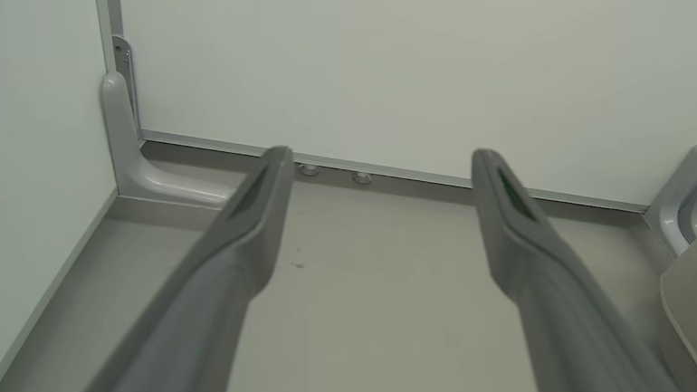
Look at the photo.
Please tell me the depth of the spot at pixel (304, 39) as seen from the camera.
Seen from the camera, the spot at pixel (304, 39) lies at a depth of 602 millimeters.
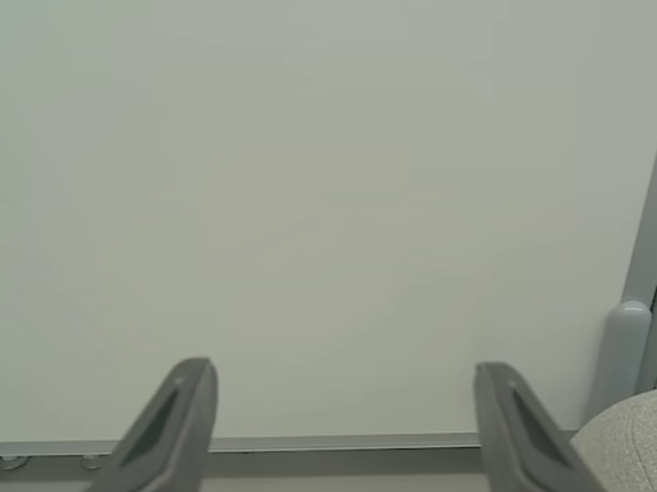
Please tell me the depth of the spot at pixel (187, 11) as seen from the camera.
Seen from the camera, the spot at pixel (187, 11) lies at a depth of 491 millimeters.
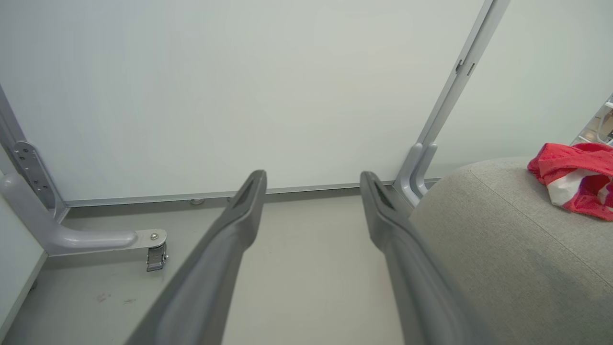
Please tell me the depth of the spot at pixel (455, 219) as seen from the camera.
Seen from the camera, the spot at pixel (455, 219) lies at a depth of 457 millimeters.
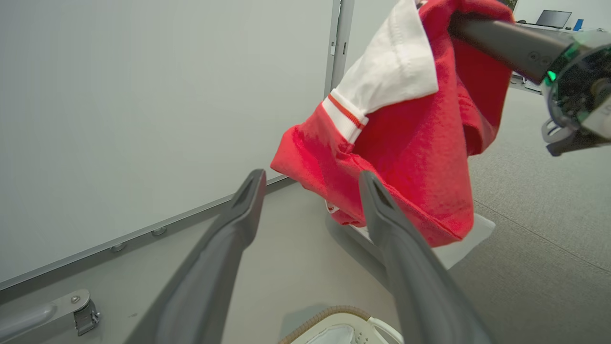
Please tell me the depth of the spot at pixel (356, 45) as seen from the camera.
Seen from the camera, the spot at pixel (356, 45) lies at a depth of 744 millimeters.
